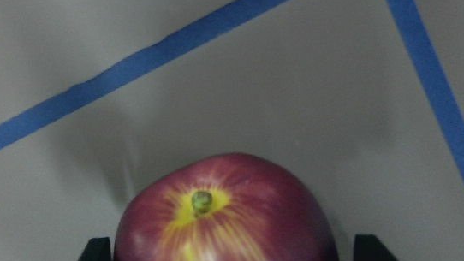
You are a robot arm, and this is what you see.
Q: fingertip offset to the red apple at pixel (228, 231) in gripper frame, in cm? To get to the red apple at pixel (228, 231): 0.2 cm left, 1.6 cm up and 2.4 cm back.
